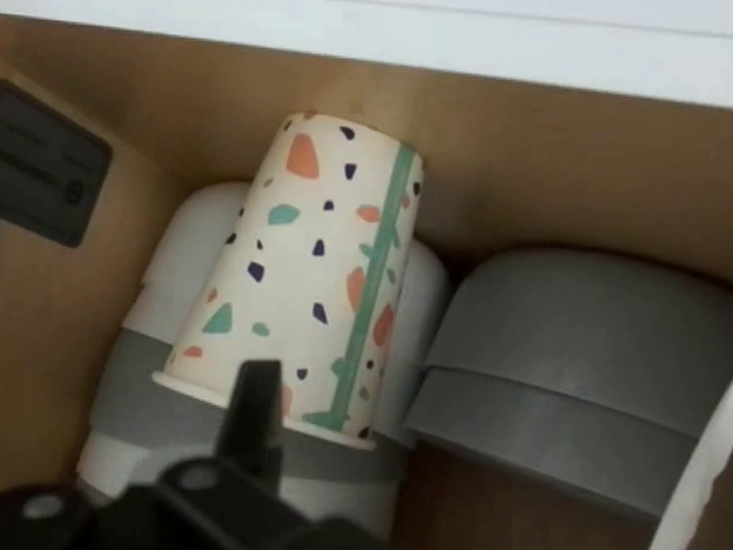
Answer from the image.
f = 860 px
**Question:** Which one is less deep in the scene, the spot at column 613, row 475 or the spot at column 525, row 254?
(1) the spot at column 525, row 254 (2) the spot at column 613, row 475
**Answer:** (2)

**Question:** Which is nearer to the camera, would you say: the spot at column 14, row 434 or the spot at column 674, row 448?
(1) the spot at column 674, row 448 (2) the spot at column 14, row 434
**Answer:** (1)

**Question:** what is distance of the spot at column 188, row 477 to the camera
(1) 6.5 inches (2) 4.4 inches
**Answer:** (2)

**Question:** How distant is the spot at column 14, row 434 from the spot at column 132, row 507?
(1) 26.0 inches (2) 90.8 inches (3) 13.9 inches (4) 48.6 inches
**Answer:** (3)

